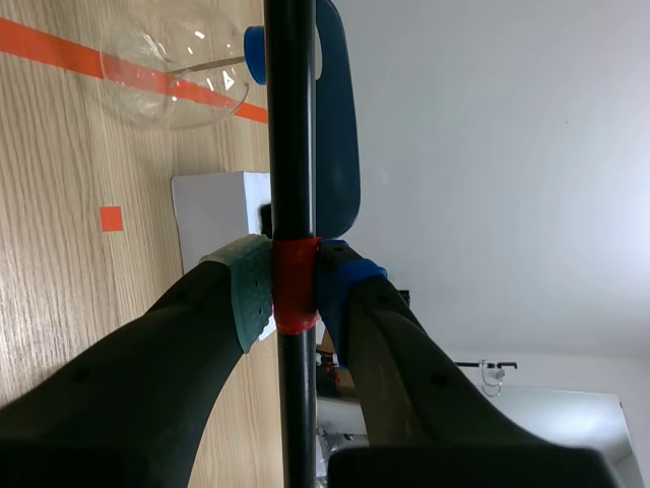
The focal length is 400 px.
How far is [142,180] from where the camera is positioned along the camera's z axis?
0.333m

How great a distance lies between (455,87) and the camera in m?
1.307

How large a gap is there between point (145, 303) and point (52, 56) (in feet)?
0.630

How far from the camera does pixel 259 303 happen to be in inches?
4.21

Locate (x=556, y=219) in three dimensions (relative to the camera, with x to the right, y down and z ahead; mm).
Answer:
(875, -89, 1536)

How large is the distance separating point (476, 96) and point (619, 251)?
89.5cm

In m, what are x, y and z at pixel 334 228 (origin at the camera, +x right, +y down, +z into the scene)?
(0.006, -0.026, 0.745)

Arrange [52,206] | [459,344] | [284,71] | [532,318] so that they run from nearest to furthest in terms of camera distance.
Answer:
[284,71] < [52,206] < [532,318] < [459,344]

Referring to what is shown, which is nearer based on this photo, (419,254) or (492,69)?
(492,69)

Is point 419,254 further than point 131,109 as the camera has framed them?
Yes

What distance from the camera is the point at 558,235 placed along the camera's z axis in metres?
1.581

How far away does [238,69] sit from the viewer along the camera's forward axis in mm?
305

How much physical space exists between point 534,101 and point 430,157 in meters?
0.381

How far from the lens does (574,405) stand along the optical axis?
2022 mm

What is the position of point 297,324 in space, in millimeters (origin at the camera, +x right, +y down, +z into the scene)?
(-10, 24, 115)

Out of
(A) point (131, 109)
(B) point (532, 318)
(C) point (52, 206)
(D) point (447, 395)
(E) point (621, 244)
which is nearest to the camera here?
(D) point (447, 395)

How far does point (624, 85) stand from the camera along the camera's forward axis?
121.7 cm

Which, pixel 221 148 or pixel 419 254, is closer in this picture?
pixel 221 148

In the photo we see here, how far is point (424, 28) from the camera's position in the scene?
1221mm

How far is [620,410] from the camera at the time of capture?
197.7cm

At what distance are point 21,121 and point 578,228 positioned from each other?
1.745 meters

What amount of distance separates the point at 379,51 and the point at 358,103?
183mm

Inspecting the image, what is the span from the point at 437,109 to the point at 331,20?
0.796 m
